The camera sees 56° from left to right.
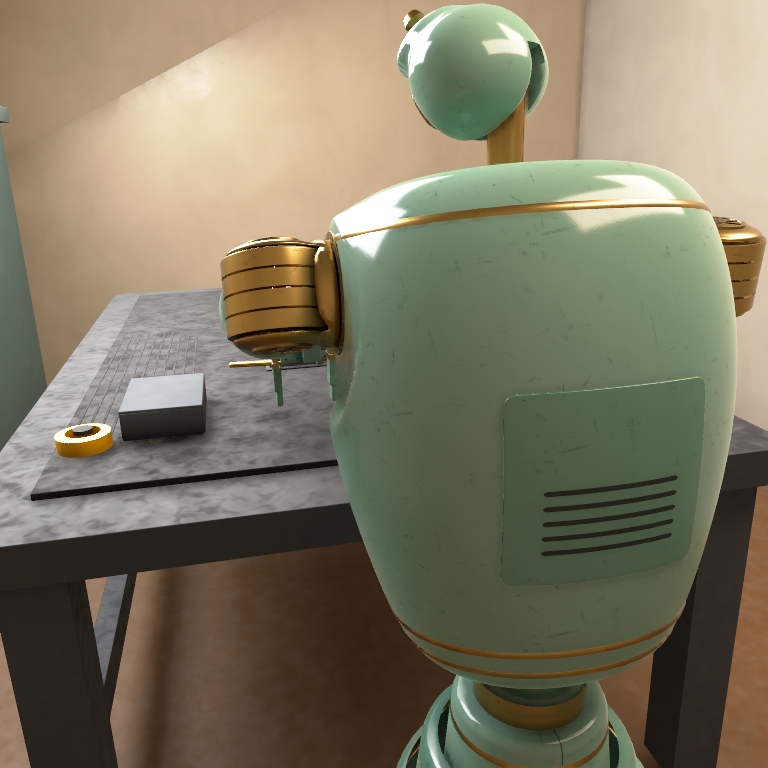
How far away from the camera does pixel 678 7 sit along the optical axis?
308.6 cm

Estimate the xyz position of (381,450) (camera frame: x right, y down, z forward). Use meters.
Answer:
(-0.002, 0.057, 0.616)

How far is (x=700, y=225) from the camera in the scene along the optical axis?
606 millimetres

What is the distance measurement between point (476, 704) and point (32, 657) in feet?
2.18

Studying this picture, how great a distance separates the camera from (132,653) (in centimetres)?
190.9

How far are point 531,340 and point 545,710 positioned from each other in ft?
1.37

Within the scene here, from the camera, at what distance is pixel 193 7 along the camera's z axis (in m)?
3.42

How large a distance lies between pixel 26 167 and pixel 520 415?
3.61m

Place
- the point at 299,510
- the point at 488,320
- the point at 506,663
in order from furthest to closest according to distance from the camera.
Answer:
1. the point at 299,510
2. the point at 506,663
3. the point at 488,320

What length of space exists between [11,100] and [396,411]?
3.56 m

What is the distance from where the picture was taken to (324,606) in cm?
208.6

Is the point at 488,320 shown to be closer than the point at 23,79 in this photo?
Yes

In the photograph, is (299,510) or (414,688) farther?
(414,688)

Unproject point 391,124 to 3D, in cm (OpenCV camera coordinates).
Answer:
(4.0, -137.3, 378.2)

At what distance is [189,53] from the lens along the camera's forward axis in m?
3.48

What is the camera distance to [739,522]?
49.58 inches

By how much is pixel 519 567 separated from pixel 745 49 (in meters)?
2.86

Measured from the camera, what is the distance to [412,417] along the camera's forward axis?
1.924 feet

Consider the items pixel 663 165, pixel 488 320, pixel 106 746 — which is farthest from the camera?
pixel 663 165

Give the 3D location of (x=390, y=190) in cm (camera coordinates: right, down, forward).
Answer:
(0.6, -17.1, 63.3)

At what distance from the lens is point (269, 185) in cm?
373.7

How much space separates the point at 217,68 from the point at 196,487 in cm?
302.6

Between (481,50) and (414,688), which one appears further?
(414,688)
